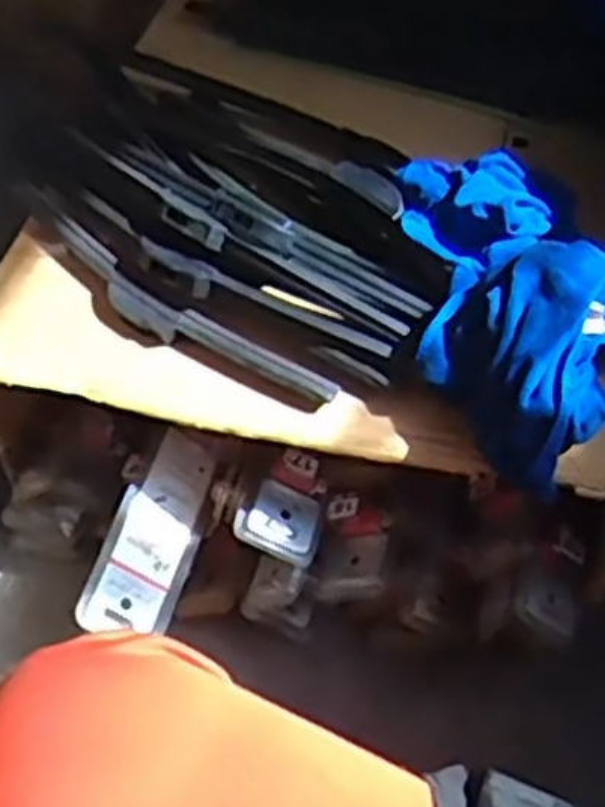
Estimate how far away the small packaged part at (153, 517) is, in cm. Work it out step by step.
Endpoints: (188, 435), (103, 632)
Real span ≈ 17.5 cm
Span in pixels = √((188 - 103)² + (632 - 435)²) = 215 px
Focal length ≈ 1010 px
Distance from the camera = focal length × real span / span in pixels = 1010 × 17.5 / 215 = 82.2 cm
